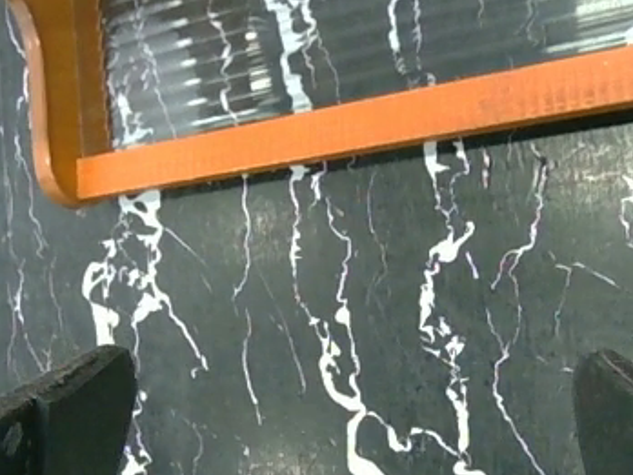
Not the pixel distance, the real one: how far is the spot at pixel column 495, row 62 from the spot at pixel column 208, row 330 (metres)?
0.182 metres
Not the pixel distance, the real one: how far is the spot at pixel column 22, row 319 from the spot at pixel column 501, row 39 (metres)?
0.299 metres
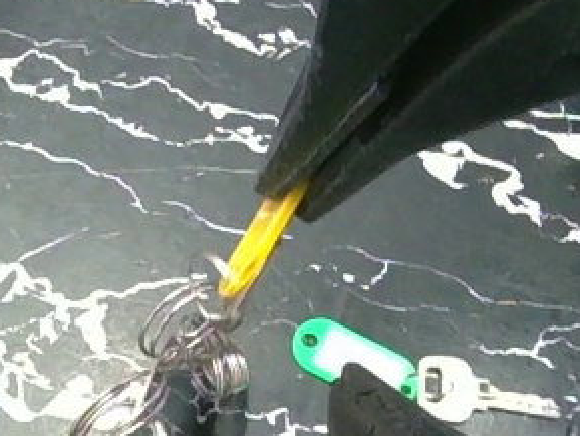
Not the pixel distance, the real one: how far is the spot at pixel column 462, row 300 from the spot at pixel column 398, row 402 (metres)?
0.233 metres
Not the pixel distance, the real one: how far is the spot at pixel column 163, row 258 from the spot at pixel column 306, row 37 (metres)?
0.131 metres
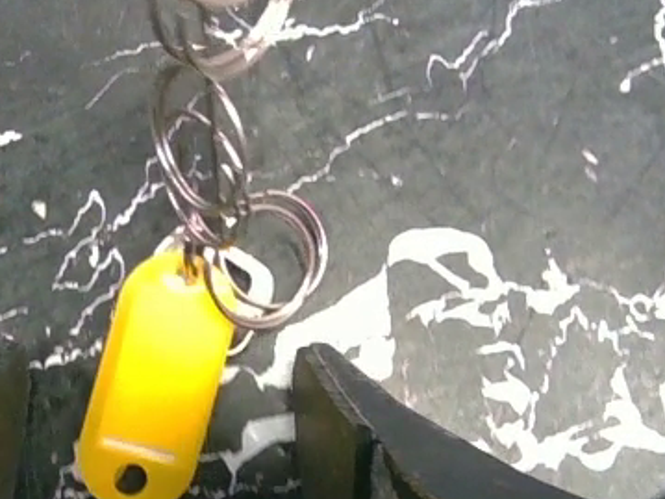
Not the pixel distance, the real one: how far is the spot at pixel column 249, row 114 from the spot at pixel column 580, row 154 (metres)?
0.067 metres
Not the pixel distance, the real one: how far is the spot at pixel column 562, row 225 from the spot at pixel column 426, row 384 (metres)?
0.042 metres
